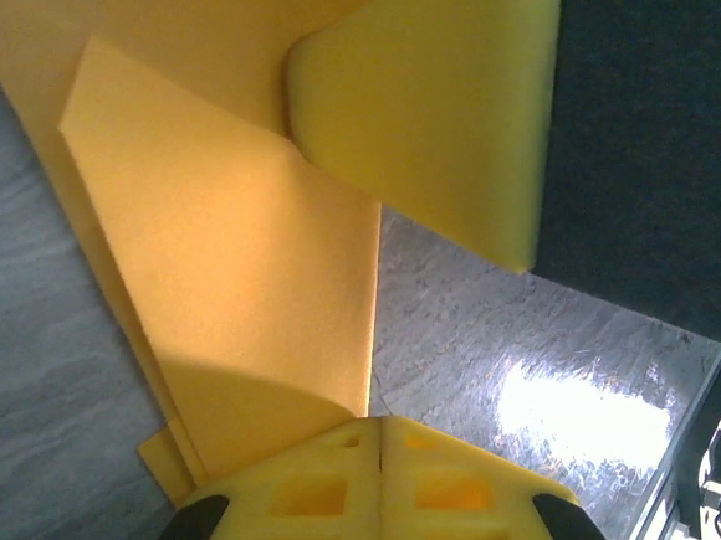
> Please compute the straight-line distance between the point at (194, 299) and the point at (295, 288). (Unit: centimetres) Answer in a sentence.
From the point at (194, 299) to the point at (295, 288) it is 1.6 cm.
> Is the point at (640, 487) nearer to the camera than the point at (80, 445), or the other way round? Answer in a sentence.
Of the point at (80, 445) and the point at (640, 487), the camera is closer to the point at (80, 445).
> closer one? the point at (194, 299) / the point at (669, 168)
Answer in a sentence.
Comparing the point at (194, 299) with the point at (669, 168), the nearer to the camera is the point at (669, 168).
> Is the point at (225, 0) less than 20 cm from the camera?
yes
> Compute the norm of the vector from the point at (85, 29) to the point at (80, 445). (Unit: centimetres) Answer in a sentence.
The straight-line distance between the point at (85, 29) and the point at (80, 445) is 5.1 cm.
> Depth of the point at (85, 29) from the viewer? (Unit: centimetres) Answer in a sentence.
The range from the camera to the point at (85, 29) is 5.5 cm.
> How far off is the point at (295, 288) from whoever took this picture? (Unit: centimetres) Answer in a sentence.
In this image, the depth of the point at (295, 288) is roughly 7.9 cm.
